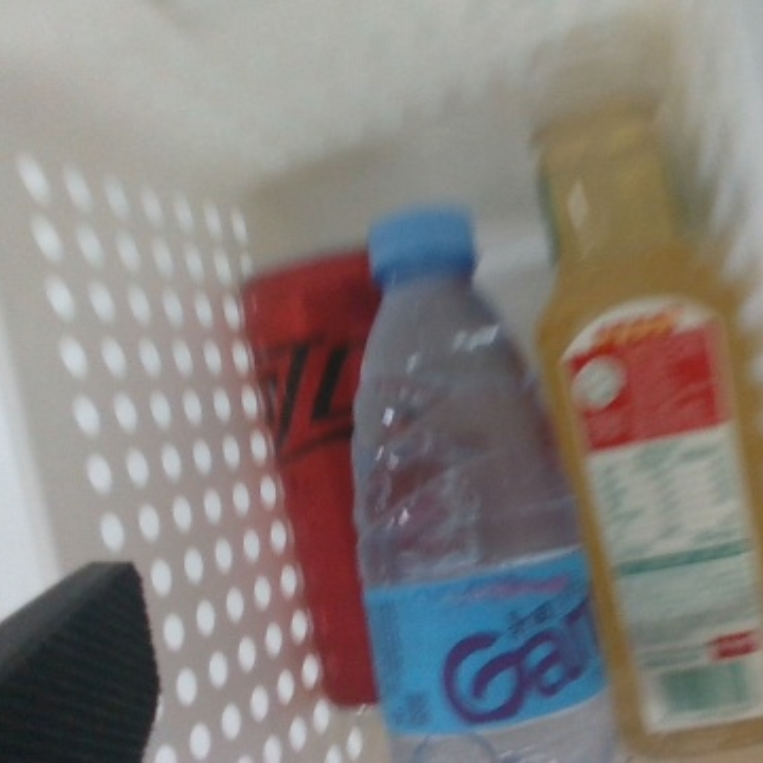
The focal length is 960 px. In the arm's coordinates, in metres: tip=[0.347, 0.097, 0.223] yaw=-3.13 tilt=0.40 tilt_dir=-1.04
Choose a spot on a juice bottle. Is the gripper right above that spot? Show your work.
Juice bottle: at (664, 499)
Going straight down, the gripper lands at: (611, 482)
Error right in the picture ≈ 0.014 m
Error up in the picture ≈ -0.004 m
Picture right, in the arm's axes = (cos(yaw), sin(yaw)) = (cos(-3.13), sin(-3.13)) = (-1.000, -0.012)
Picture up, in the arm's axes = (-sin(yaw), cos(yaw)) = (0.012, -1.000)
Move = error right × picture right + error up × picture up = 0.014 × (-1.000, -0.012) + (-0.004) × (0.012, -1.000) = (-0.014, 0.004) m
Target = tip + move = (0.347, 0.097) + (-0.014, 0.004) = (0.333, 0.101) m
Distance to move = √((-0.014)² + 0.004²) = 0.015 m
Lined up (within 0.02 m)? 0.015 < 0.02, so yes
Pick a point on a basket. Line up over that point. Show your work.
Basket: at (60, 276)
Going straight down, the gripper lands at: (611, 482)
Error right in the picture ≈ -0.137 m
Error up in the picture ≈ 0.060 m
Picture right, in the arm's axes = (cos(yaw), sin(yaw)) = (cos(-3.13), sin(-3.13)) = (-1.000, -0.012)
Picture up, in the arm's axes = (-sin(yaw), cos(yaw)) = (0.012, -1.000)
Move = error right × picture right + error up × picture up = -0.137 × (-1.000, -0.012) + 0.060 × (0.012, -1.000) = (0.138, -0.058) m
Target = tip + move = (0.347, 0.097) + (0.138, -0.058) = (0.485, 0.039) m
Distance to move = √(0.138² + (-0.058)²) = 0.150 m
Lined up before moving (within 0.02 m)? 0.150 ≥ 0.02, so no
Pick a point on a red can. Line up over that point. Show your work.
Red can: at (306, 403)
Going straight down, the gripper lands at: (611, 482)
Error right in the picture ≈ -0.101 m
Error up in the picture ≈ 0.022 m
Picture right, in the arm's axes = (cos(yaw), sin(yaw)) = (cos(-3.13), sin(-3.13)) = (-1.000, -0.012)
Picture up, in the arm's axes = (-sin(yaw), cos(yaw)) = (0.012, -1.000)
Move = error right × picture right + error up × picture up = -0.101 × (-1.000, -0.012) + 0.022 × (0.012, -1.000) = (0.101, -0.021) m
Target = tip + move = (0.347, 0.097) + (0.101, -0.021) = (0.448, 0.076) m
Distance to move = √(0.101² + (-0.021)²) = 0.103 m
Lined up before moving (within 0.02 m)? 0.103 ≥ 0.02, so no
